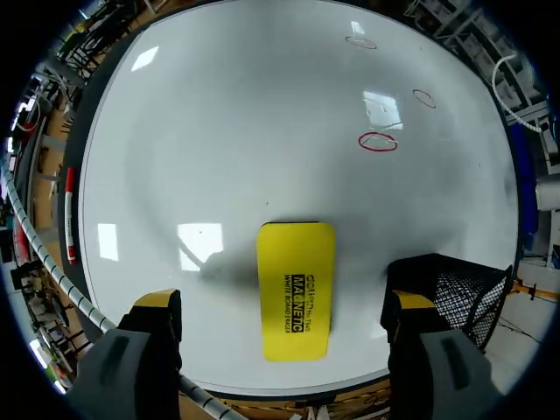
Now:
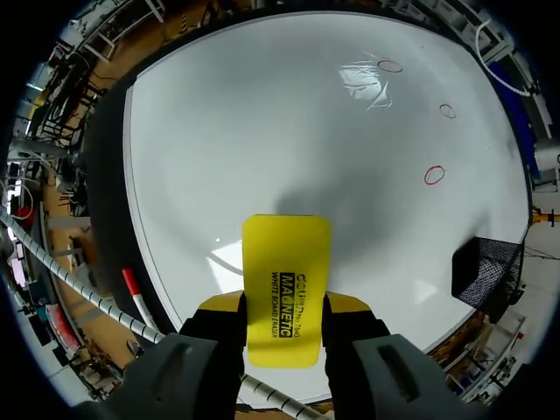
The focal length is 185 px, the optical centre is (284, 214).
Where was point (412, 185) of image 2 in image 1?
[335, 138]
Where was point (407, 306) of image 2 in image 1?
hidden
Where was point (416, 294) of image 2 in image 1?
hidden
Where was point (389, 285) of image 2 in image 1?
hidden
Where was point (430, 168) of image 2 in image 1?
[373, 132]
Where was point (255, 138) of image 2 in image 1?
[189, 72]
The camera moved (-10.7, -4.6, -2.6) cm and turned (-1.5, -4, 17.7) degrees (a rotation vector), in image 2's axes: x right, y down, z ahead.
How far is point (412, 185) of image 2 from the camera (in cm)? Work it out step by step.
Same point in image 1: (335, 138)
Lens distortion: too large to triangulate
Depth ≈ 16.2 cm
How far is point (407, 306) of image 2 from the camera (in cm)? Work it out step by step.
Same point in image 1: hidden, so can't triangulate
Depth ≈ 16.4 cm
